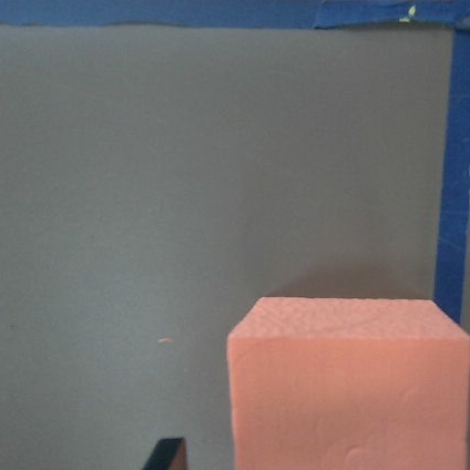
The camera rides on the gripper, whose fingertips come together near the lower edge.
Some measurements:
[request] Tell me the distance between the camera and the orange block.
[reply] approximately 12.2 cm
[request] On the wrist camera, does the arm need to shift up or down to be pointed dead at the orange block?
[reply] up
